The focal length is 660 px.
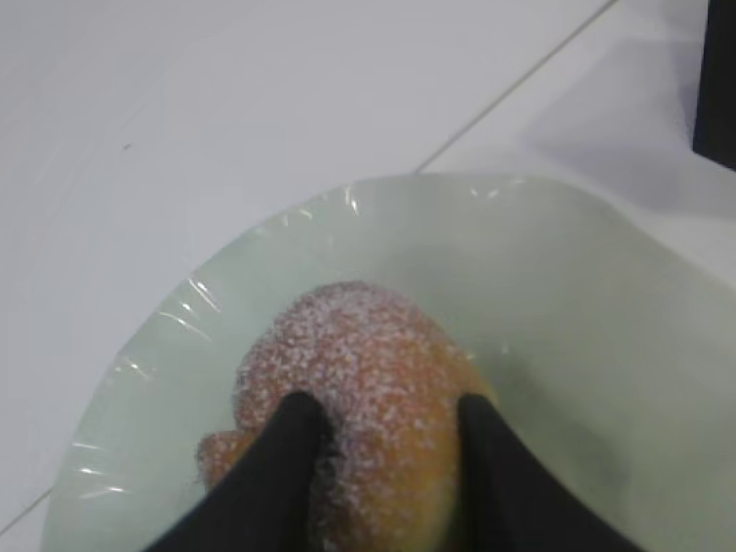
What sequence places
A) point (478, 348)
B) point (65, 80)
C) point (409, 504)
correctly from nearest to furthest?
point (409, 504) → point (478, 348) → point (65, 80)

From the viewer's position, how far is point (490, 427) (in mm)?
103

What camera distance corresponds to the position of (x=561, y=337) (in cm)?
22.5

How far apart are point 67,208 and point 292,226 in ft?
0.669

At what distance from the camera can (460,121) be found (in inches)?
12.71

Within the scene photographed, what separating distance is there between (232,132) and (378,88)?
8.7 centimetres

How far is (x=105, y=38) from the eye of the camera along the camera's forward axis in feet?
1.557

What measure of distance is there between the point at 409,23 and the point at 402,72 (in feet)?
0.131

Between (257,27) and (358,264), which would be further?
(257,27)

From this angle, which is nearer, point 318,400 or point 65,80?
point 318,400

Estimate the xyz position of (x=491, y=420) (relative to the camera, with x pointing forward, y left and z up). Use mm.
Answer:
(106, -20, -23)

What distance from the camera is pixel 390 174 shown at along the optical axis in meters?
0.319

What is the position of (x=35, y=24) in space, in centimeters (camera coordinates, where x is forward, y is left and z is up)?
(51.9, 25.8, 19.5)

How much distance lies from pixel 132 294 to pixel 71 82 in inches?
8.19

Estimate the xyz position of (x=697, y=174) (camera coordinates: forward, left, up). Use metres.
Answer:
(0.265, -0.132, 0.041)

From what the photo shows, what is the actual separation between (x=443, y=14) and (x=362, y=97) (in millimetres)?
70

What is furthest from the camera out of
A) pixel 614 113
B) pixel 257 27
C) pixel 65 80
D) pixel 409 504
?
pixel 65 80

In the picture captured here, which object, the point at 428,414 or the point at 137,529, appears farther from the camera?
the point at 137,529

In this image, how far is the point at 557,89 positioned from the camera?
1.031 ft

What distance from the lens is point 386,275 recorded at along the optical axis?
250 millimetres

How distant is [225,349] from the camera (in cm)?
24.1

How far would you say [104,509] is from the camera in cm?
21.4

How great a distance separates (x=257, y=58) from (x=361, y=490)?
0.356m
